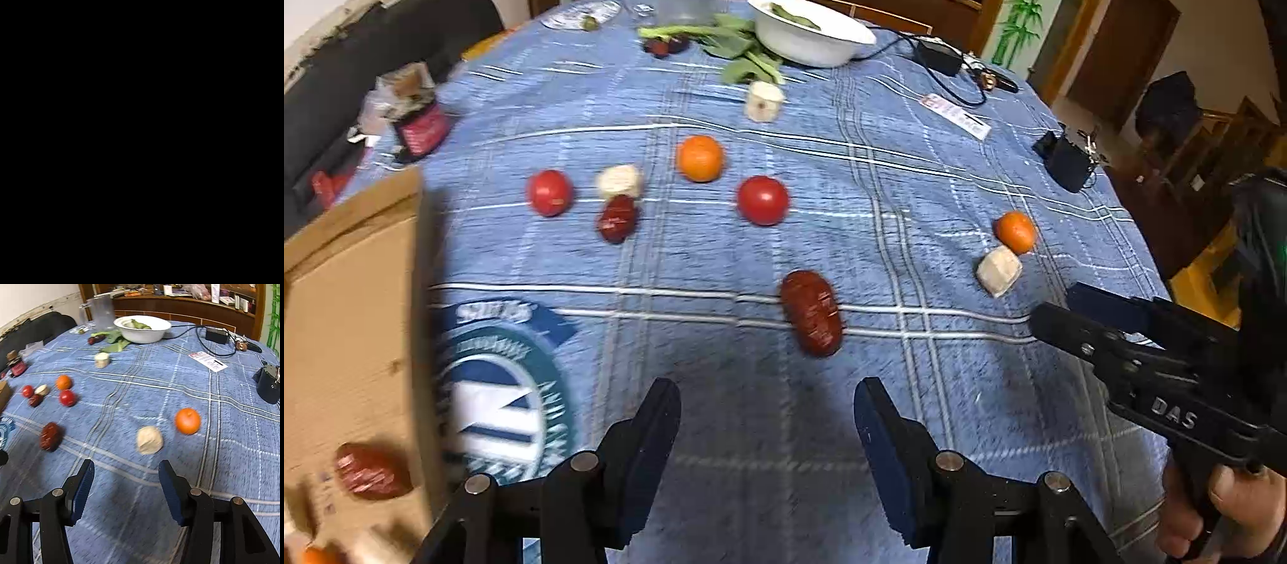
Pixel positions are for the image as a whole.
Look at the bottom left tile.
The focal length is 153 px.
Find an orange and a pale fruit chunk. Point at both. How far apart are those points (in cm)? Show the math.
Orange: pixel (187, 420), depth ≈ 17.1 cm
Pale fruit chunk: pixel (149, 439), depth ≈ 16.0 cm
Offset across the image ≈ 5.2 cm
Depth offset = 17.1 - 16.0 = 1.1 cm
Straight-line distance = √(offset across the image² + depth offset²) = √(5.2² + 1.1²) = 5.3 cm
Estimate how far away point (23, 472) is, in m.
0.180
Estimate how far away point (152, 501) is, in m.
0.139
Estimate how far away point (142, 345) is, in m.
0.356
